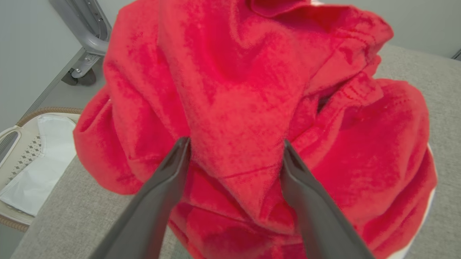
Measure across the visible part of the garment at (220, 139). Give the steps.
Physical size ~ 19.8 cm
Edge pixels: (74, 139), (428, 139)
Size in the image = 428 - 74 = 354 px
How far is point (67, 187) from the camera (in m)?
0.156
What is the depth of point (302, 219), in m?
0.073
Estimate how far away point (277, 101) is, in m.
0.092
